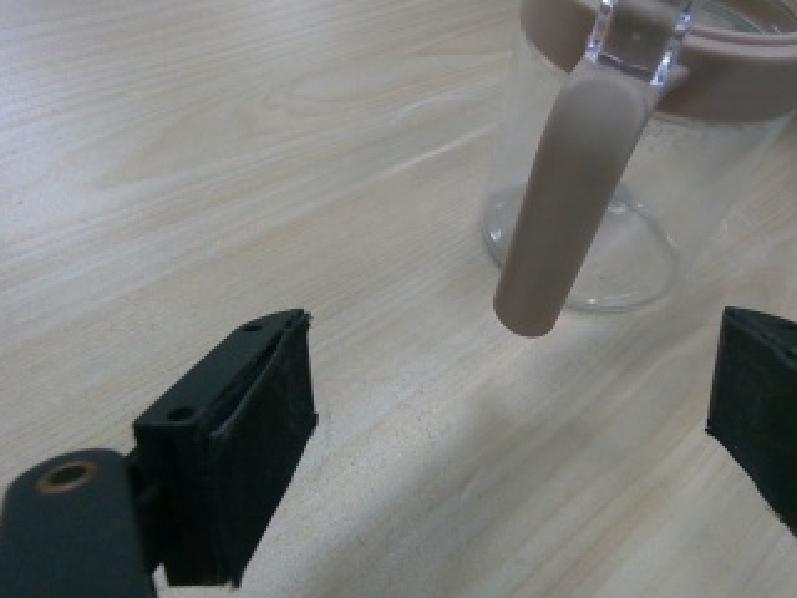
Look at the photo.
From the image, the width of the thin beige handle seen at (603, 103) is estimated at 17 millimeters.
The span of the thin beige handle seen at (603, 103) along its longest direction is 66 millimeters.
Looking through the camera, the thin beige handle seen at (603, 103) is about 103 millimeters away.
